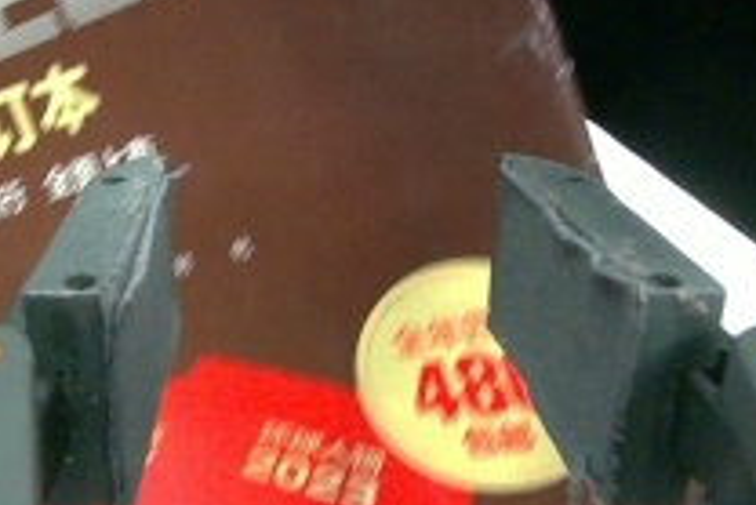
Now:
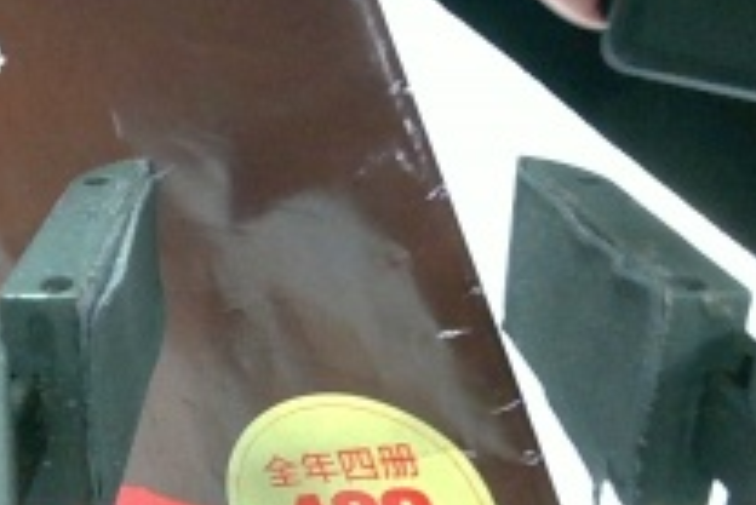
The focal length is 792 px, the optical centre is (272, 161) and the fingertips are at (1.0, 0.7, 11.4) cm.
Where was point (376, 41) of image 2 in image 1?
out of view
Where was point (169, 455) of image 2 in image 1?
[302, 335]
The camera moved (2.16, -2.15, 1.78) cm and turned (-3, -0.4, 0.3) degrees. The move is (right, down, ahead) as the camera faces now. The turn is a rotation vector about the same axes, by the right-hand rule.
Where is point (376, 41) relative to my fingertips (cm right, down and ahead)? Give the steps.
Match in image 1: out of view, so can't triangulate
Depth by eye ≈ 10.5 cm
Right of the camera = (x − centre x) × depth / focal length = (376 − 272) × 10.5 / 792 = 1.4 cm
Down from the camera = (y − centre y) × depth / focal length = (41 − 161) × 10.5 / 792 = -1.6 cm
Offset = (right, down, depth) − fingertips = (1.4, -1.6, 10.5) − (1.0, 0.7, 11.4) = (0.4, -2.3, -0.9) cm
Between the fingers? no
